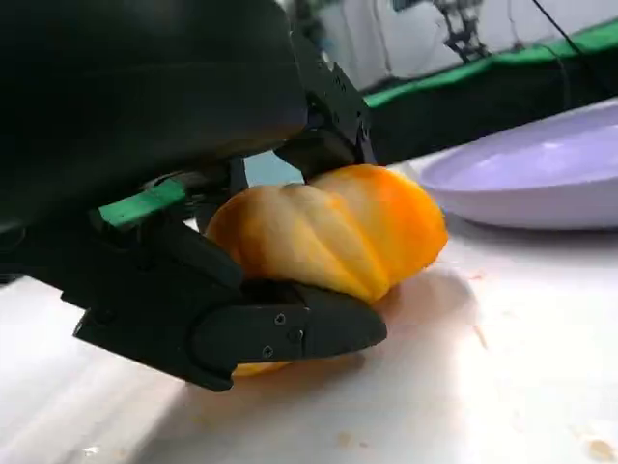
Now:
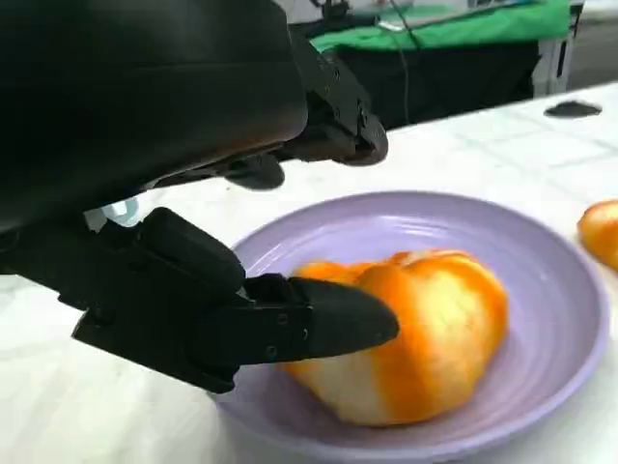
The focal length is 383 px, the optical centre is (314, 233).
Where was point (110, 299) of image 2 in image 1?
on the gripper
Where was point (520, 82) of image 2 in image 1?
out of view
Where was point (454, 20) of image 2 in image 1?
out of view
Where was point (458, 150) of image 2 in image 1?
out of view
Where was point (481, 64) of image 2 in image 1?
out of view
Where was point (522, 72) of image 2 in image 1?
out of view
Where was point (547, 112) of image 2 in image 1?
out of view
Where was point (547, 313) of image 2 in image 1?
out of view
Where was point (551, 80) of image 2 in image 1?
out of view
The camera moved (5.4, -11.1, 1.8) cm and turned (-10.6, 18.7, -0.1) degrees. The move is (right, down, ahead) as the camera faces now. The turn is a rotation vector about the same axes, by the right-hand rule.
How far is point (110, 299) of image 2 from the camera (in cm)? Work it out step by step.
Same point in image 1: it moves with the camera, so can't triangulate
Depth ≈ 7.9 cm
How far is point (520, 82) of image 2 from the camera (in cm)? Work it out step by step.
Same point in image 1: out of view, so can't triangulate
Depth ≈ 77.7 cm
